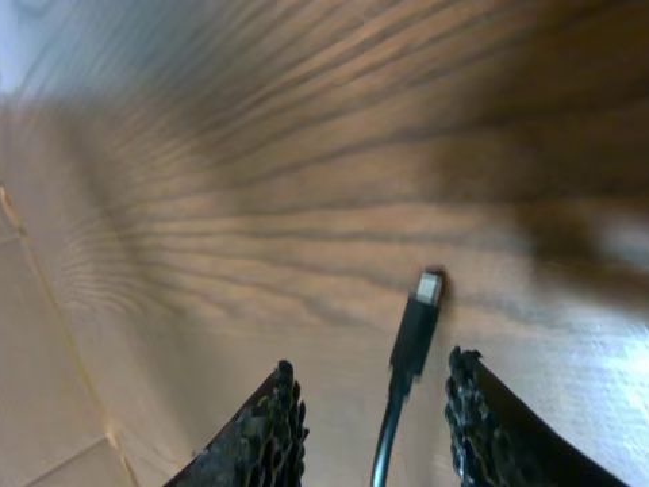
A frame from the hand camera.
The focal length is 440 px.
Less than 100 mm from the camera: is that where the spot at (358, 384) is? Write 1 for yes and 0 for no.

0

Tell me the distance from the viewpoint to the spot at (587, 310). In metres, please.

It's 0.105 m away.

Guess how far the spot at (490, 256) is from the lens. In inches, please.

It's 4.7 in away.

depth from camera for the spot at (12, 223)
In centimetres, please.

Roughly 72.8 cm.

